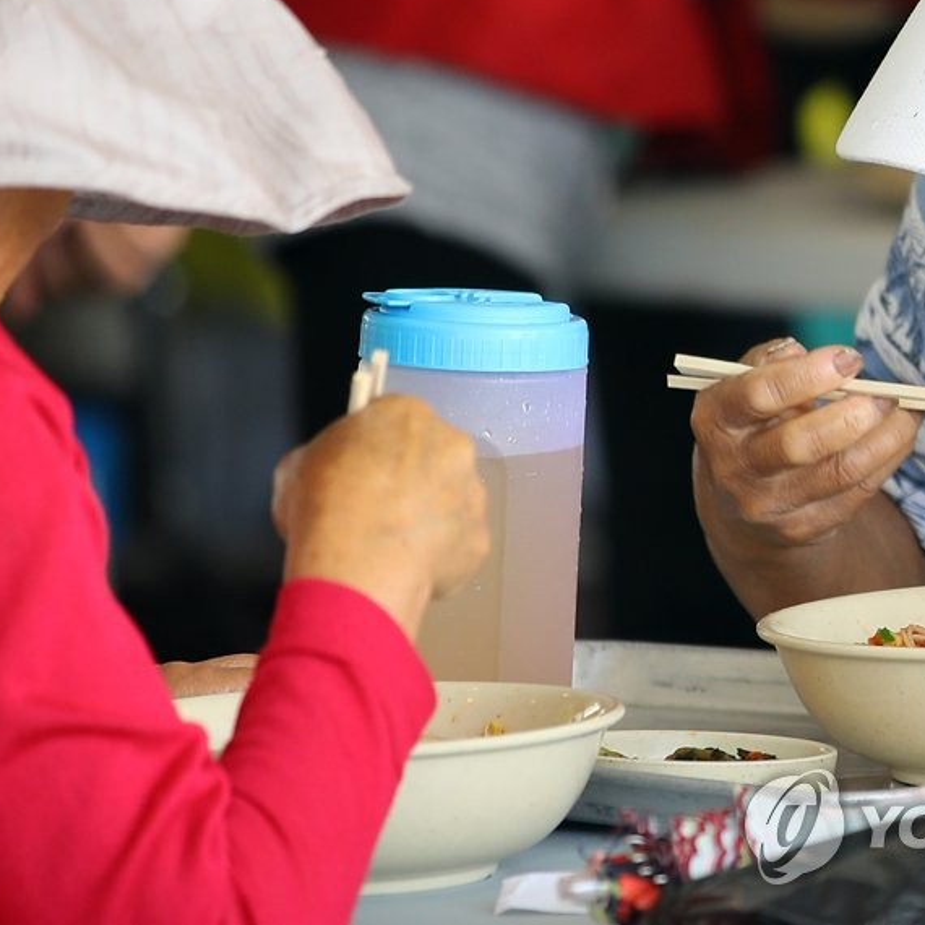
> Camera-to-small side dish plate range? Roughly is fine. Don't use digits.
four feet
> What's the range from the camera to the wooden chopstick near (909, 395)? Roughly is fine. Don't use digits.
five feet
